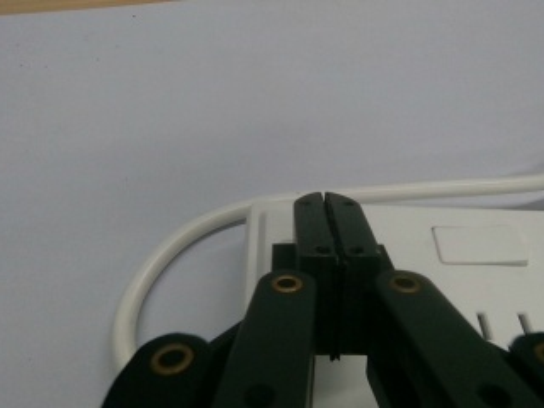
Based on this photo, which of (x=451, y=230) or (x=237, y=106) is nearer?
(x=451, y=230)

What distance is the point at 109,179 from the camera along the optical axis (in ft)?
0.532

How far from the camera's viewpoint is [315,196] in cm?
10.4

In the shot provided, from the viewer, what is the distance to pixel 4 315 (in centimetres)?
12.8

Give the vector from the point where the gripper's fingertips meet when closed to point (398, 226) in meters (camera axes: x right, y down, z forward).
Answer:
(0.029, 0.000, 0.011)

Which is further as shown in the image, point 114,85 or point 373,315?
point 114,85

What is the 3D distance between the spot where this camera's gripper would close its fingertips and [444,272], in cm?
4.3

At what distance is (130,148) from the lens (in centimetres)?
17.3

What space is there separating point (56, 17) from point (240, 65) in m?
0.121

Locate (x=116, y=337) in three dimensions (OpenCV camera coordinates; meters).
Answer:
(-0.050, 0.043, 0.121)

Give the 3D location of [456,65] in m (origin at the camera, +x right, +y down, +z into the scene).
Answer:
(0.114, -0.086, 0.222)

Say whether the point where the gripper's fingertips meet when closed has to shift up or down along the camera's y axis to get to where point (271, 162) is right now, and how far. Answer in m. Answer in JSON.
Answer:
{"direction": "up", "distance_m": 0.027}

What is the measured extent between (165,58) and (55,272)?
0.437 feet

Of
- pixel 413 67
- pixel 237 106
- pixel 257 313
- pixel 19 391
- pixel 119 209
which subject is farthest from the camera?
pixel 413 67

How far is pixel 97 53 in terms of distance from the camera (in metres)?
0.212

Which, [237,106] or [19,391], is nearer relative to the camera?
[19,391]

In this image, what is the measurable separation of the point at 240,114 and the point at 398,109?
85 millimetres

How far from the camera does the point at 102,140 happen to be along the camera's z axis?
0.573 ft

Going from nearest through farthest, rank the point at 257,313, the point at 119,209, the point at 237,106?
the point at 257,313 < the point at 119,209 < the point at 237,106

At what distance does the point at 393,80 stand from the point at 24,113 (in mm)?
194

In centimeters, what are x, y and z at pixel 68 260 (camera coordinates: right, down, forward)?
(-7.6, 2.1, 14.0)

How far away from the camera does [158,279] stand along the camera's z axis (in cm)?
13.7

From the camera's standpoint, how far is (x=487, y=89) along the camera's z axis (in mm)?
210

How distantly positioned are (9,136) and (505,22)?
1.027 ft

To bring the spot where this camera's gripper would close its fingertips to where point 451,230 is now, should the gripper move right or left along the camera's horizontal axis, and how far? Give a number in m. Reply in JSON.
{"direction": "right", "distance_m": 0.047}

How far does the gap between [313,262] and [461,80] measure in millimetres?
191

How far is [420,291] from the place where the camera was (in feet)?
0.226
